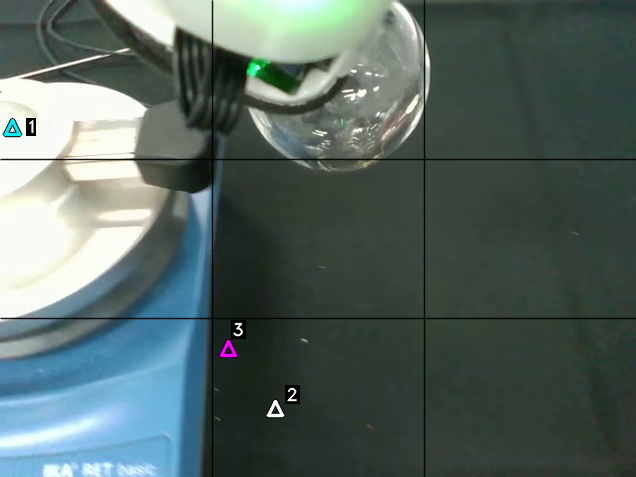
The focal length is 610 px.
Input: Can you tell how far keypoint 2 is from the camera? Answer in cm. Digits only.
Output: 29.5
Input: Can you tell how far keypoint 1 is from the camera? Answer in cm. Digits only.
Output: 25.2
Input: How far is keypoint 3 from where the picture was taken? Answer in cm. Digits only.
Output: 31.5
